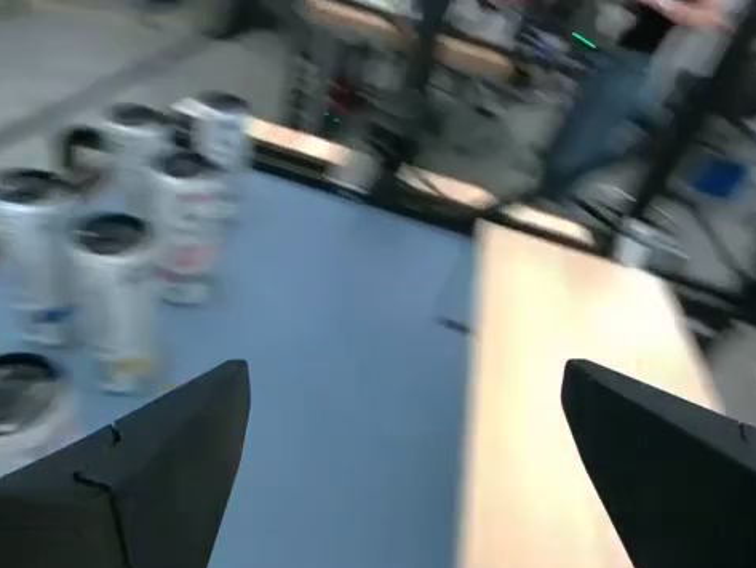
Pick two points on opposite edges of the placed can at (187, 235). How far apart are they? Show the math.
Actual size ~ 16.6 cm
Endpoints: (187, 152), (187, 303)
Apparent size = 303 - 152 = 151 px
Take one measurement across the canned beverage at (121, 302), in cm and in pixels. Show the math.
Actual size ~ 5.9 cm
Endpoints: (82, 305), (157, 300)
Apparent size = sqrt((157 - 82)**2 + (305 - 300)**2) = 75 px
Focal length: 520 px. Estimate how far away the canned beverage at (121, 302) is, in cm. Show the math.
Depth = focal length * actual size / apparent size = 520 * 5.9 / 75 = 40.9 cm
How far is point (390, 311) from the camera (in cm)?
69.3
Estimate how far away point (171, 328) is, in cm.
57.3
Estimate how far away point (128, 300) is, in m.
0.406
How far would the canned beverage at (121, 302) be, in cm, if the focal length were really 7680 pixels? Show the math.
Depth = focal length * actual size / apparent size = 7680 * 5.9 / 75 = 604.2 cm
